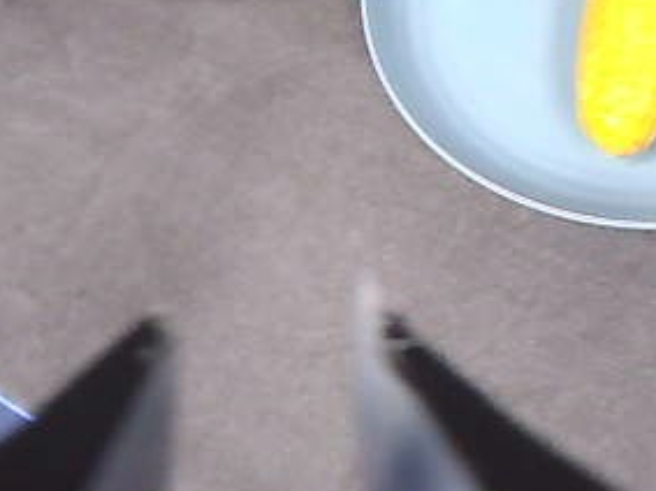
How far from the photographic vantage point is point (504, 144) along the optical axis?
14.59 inches

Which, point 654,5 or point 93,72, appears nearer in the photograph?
point 654,5

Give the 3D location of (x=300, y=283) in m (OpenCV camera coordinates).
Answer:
(-0.010, 0.014, 0.380)

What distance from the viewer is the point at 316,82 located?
1.329 feet

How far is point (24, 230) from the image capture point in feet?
1.370

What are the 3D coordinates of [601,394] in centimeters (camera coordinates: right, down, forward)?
(8.6, 4.6, 34.2)

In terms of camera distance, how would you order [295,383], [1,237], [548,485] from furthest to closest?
[1,237] > [295,383] > [548,485]

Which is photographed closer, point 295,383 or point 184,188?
point 295,383

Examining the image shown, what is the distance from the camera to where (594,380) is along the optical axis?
1.128 feet

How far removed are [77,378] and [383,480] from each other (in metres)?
0.036

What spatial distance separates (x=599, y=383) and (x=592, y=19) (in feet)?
0.389

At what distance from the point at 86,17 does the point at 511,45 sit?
185mm

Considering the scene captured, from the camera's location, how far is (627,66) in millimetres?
337

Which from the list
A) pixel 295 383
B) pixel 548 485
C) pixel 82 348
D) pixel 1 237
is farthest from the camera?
pixel 1 237

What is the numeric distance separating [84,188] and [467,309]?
0.161 meters

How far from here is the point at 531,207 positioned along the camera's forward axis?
34.5 centimetres

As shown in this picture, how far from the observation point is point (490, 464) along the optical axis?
95 millimetres

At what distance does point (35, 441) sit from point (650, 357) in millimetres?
279

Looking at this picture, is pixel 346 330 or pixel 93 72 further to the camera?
pixel 93 72

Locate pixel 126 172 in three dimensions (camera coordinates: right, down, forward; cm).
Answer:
(-8.1, -2.9, 41.4)

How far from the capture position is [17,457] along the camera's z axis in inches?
3.59

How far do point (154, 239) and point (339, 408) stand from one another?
0.324ft

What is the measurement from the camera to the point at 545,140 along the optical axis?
36.8 centimetres
